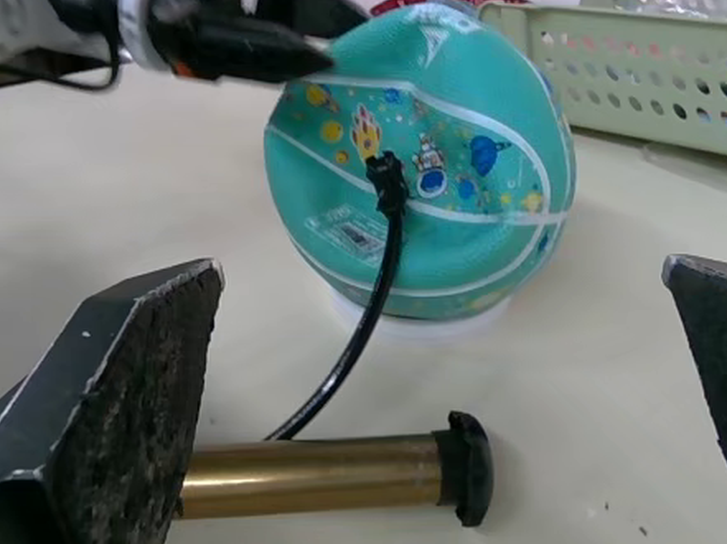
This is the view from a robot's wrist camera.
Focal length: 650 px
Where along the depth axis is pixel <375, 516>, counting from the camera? Around 279 mm.
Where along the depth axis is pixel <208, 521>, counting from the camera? Around 280 mm.
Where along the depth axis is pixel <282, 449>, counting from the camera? Around 264 mm.
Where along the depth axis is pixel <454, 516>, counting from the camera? Around 276 mm.
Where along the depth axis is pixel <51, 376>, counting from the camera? Around 65 mm.
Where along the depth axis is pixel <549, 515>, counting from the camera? Around 274 mm.
